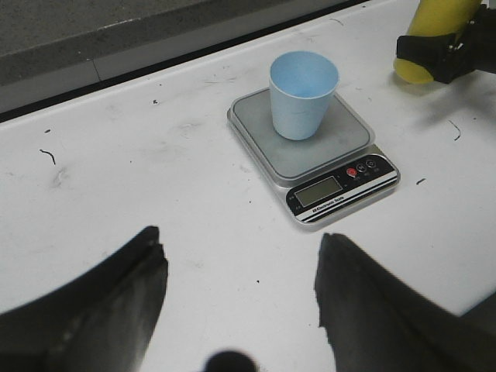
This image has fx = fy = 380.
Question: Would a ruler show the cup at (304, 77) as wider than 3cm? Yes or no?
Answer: Yes

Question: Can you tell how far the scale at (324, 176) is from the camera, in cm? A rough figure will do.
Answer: 45cm

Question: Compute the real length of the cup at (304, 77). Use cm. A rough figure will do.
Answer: 10cm

